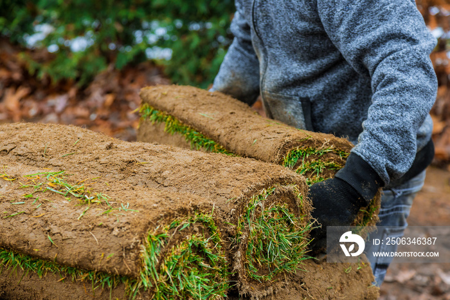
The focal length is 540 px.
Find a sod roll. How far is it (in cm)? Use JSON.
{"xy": [242, 134], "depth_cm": 107.2}
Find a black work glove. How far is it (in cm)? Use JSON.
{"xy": [341, 198], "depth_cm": 98.3}
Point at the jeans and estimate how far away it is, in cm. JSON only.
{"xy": [395, 218], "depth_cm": 123.7}
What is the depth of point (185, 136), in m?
1.204
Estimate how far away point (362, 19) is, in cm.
99.7
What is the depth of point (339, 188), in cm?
98.4
